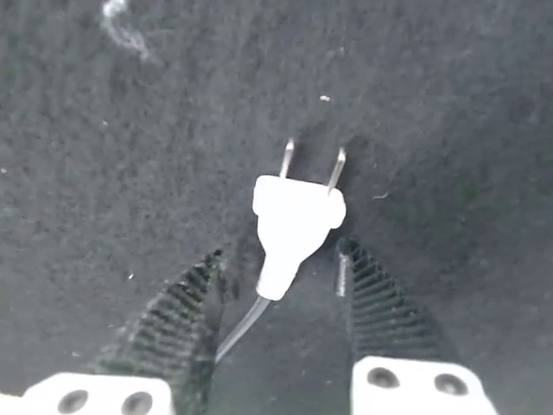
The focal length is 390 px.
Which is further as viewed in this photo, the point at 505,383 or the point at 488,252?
the point at 505,383

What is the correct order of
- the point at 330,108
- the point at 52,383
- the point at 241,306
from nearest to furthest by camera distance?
the point at 52,383, the point at 330,108, the point at 241,306

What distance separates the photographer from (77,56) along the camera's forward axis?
0.308ft

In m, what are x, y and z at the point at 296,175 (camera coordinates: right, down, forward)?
(0.007, -0.007, 0.104)

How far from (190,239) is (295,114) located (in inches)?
1.88

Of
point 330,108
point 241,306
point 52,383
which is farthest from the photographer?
point 241,306

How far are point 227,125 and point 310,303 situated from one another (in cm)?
6.2

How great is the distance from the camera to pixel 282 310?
128 mm

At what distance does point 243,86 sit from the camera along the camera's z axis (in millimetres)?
94

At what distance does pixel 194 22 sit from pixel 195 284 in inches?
2.50

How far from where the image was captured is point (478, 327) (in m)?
0.122

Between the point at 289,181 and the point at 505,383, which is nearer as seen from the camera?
the point at 289,181

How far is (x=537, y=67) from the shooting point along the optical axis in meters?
0.088

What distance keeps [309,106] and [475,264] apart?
2.58 inches

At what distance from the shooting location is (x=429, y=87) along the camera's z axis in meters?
0.091

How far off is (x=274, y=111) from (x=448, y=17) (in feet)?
0.140

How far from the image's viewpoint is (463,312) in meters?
0.119

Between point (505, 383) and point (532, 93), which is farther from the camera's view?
point (505, 383)

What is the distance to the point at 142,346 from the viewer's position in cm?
8.3

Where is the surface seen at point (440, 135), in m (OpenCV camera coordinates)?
(0.041, -0.016, 0.096)

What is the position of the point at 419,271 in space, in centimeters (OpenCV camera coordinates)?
(4.3, 2.0, 11.4)

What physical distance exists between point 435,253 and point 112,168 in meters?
0.092

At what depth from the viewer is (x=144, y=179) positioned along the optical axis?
10.7 cm
